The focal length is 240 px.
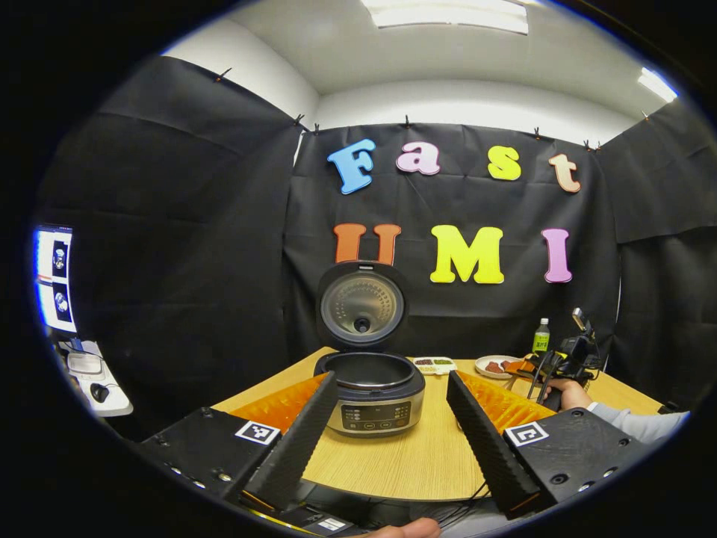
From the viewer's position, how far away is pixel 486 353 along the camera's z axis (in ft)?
3.061

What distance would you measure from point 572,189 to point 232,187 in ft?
5.692

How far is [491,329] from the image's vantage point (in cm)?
94.0

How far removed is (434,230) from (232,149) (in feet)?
3.486

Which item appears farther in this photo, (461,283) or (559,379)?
(461,283)

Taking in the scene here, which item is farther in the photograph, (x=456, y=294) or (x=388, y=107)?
(x=388, y=107)

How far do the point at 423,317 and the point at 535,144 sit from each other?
4.389 ft

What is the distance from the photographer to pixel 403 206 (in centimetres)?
111.7

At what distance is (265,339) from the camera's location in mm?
1059

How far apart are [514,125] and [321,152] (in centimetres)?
122.9

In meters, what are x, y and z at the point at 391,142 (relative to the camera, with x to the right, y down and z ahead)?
(0.153, -0.807, 1.156)

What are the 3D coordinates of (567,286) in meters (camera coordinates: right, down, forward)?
(1.019, 0.101, 0.841)

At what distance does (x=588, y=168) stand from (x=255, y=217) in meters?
1.902

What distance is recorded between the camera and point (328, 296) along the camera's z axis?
53.9 cm

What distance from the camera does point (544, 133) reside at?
0.934 m

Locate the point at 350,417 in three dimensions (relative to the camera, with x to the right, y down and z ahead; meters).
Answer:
(-0.028, 0.296, 0.347)

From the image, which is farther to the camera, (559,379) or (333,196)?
(333,196)

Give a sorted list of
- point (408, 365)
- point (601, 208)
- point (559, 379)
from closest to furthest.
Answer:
point (559, 379) < point (408, 365) < point (601, 208)

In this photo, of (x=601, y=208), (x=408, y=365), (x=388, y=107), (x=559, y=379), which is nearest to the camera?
(x=559, y=379)

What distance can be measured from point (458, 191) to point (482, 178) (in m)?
0.161

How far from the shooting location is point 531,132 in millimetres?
963

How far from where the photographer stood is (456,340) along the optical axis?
3.203ft

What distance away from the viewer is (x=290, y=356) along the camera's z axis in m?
1.162
